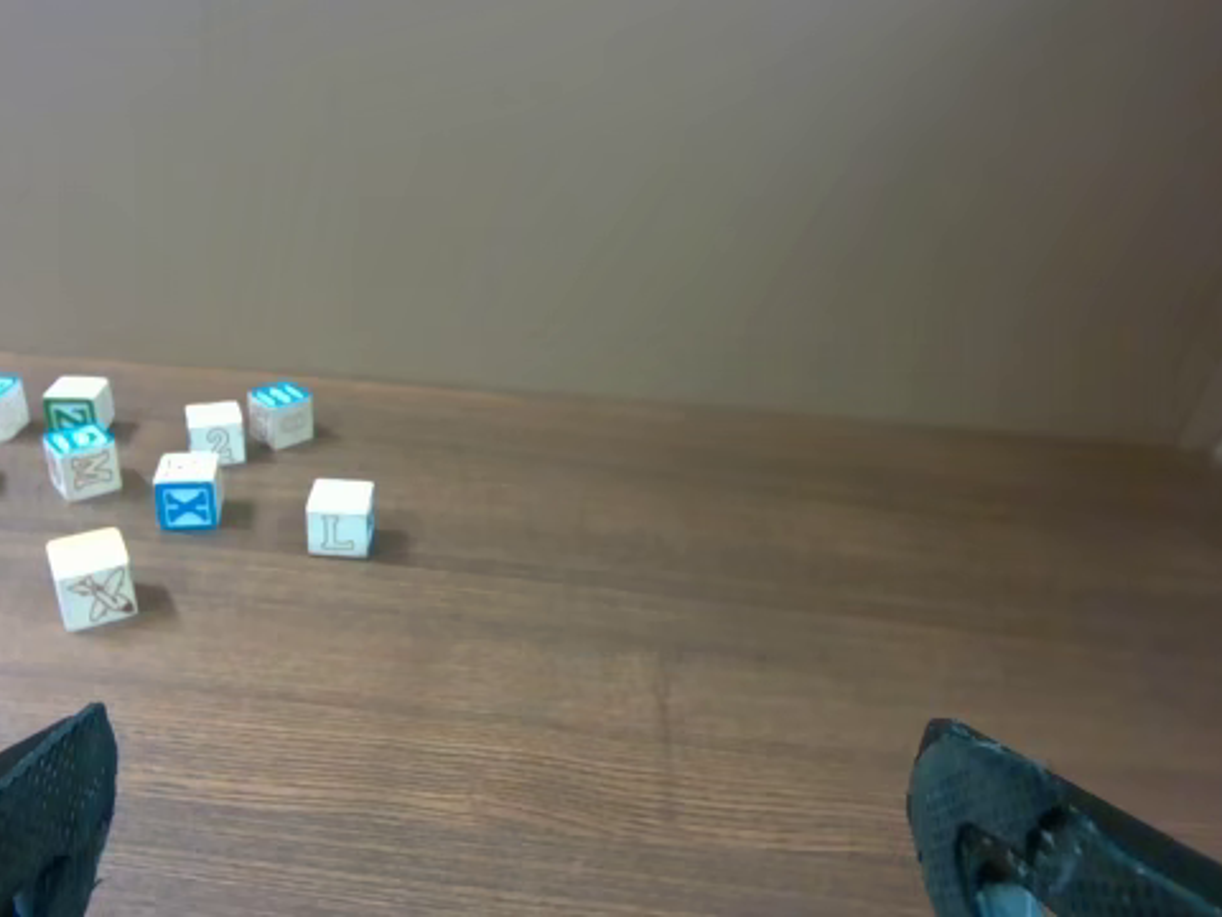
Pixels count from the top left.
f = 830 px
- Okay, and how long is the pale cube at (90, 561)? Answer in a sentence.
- The actual length of the pale cube at (90, 561) is close to 0.041 meters.
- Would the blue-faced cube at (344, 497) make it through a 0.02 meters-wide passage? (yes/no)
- No.
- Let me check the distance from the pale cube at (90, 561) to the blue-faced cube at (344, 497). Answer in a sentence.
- The pale cube at (90, 561) and the blue-faced cube at (344, 497) sit about 0.119 meters from each other.
